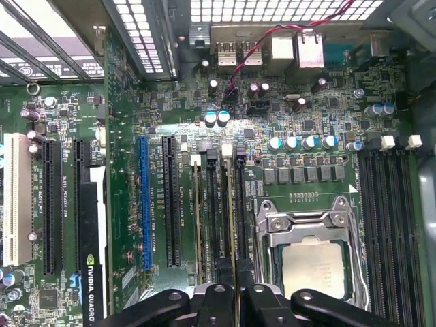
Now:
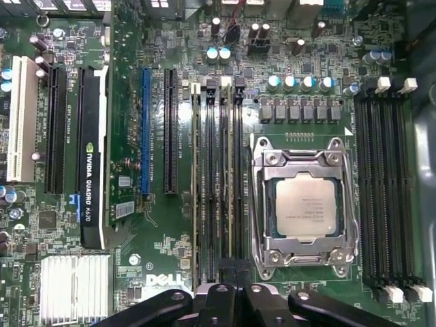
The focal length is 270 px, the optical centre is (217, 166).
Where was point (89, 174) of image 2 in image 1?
[91, 288]
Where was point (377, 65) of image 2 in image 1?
[380, 117]
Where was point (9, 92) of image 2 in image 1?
[1, 169]
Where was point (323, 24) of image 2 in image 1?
[324, 81]
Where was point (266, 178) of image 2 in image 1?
[271, 244]
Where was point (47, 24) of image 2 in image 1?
[38, 92]
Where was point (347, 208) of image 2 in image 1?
[355, 270]
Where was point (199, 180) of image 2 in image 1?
[203, 248]
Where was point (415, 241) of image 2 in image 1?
[425, 299]
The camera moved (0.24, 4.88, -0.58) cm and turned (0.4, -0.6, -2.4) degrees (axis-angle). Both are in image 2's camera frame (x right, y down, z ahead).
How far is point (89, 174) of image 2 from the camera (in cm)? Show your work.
Same point in image 1: (91, 288)
Lens distortion: small
Corrected for the turn = (91, 288) rotated by (-0.4, 0.6, 2.4) degrees = (89, 284)
Parallax in y = 284 − 174 = 110 px
Pixels from centre = 284 − 166 = 118 px
Depth = (focal length × move down − pixels from centre × move ahead) ÷ parallax = (270 × 4.88 − 118 × (-0.58)) ÷ 110 = (1317.6 − (-68.44)) ÷ 110 = 1386.04 ÷ 110 = 12.6 cm
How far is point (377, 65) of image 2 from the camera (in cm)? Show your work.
Same point in image 1: (380, 117)
Lens distortion: small
Corrected for the turn = (380, 117) rotated by (-0.4, 0.6, 2.4) degrees = (386, 126)
Parallax in y = 126 − 65 = 61 px
Pixels from centre = 126 − 166 = -40 px
Depth = (focal length × move down − pixels from centre × move ahead) ÷ parallax = (270 × 4.88 − (-40) × (-0.58)) ÷ 61 = (1317.6 − 23.2) ÷ 61 = 1294.4 ÷ 61 = 21.2 cm
